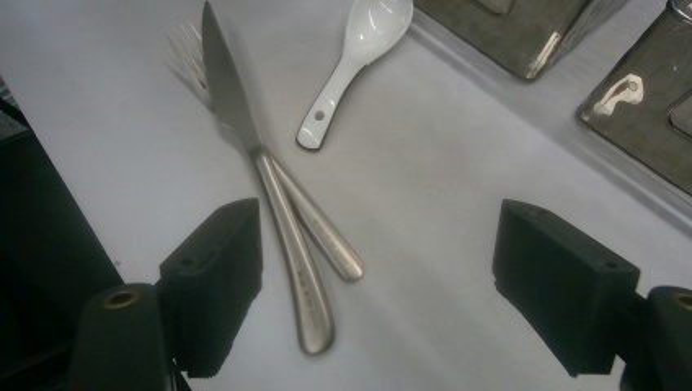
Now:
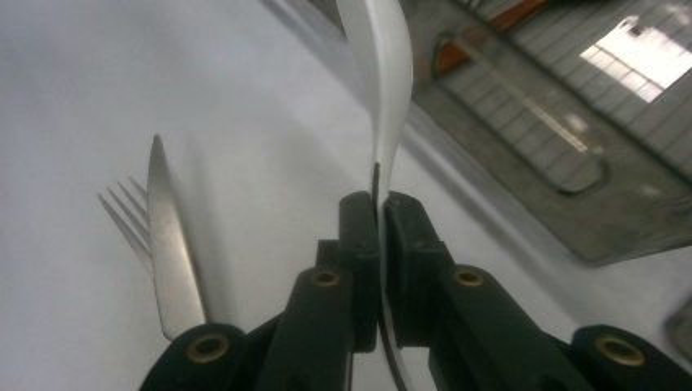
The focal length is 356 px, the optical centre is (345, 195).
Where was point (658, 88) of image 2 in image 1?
out of view
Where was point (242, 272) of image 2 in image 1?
[273, 97]
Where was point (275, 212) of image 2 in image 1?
[295, 61]
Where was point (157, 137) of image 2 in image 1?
[207, 3]
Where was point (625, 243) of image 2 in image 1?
[539, 34]
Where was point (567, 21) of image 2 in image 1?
out of view
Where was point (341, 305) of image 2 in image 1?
on the gripper
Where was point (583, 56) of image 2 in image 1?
out of view
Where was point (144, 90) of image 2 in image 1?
out of view
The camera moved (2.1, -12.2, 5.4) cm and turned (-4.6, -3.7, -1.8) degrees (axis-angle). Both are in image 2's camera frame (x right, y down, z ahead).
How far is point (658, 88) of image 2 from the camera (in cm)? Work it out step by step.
Same point in image 1: out of view, so can't triangulate
Depth ≈ 19.4 cm
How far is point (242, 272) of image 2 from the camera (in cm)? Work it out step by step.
Same point in image 1: (273, 97)
Lens distortion: small
With the camera's turn undone = (273, 97) rotated by (4.6, 3.7, 1.8) degrees = (299, 65)
Disparity in y = 65 - 272 = -207 px
Pixels from centre = 65 - 195 = -130 px
Depth = (focal length * move down - pixels from centre * move ahead) / disparity = (356 * (-12.2) - (-130) * 5.4) / (-207) = (-4343.2 - (-702)) / (-207) = -3641.2 / (-207) = 17.6 cm
